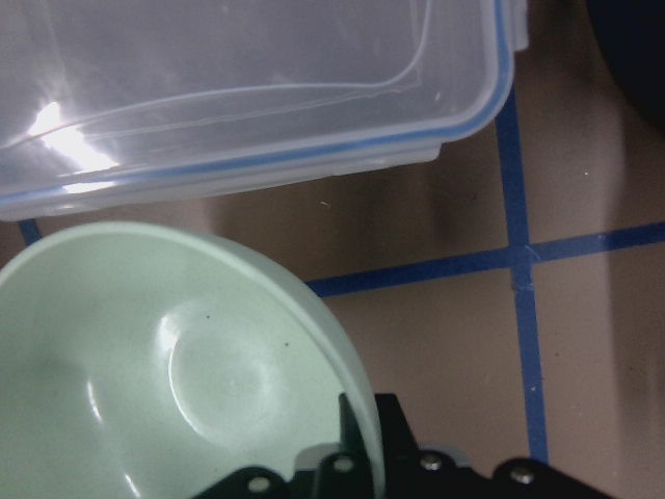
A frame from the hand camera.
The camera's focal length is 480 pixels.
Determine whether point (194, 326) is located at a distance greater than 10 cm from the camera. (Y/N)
Y
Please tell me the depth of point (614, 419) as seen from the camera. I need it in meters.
0.257
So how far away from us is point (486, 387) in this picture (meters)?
0.254
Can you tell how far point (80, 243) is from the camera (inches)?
6.2
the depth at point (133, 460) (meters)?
0.193
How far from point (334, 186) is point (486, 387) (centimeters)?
13.3
